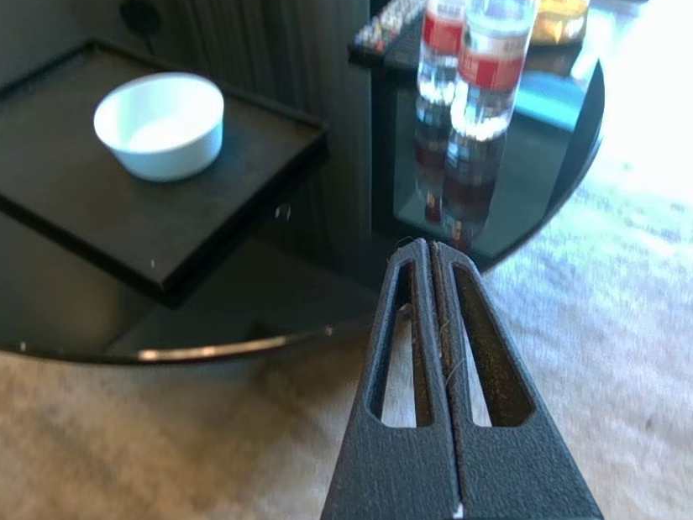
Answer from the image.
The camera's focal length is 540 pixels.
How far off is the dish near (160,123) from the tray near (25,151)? 13.3 cm
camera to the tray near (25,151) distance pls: 57.0 cm
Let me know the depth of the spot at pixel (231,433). 82.5 cm
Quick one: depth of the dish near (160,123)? 58.6 cm
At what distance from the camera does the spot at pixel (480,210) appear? 50.3 cm
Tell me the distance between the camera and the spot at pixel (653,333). 90.8 cm
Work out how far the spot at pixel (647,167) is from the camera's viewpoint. 118.4 cm
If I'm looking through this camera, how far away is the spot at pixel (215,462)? 79.8 cm
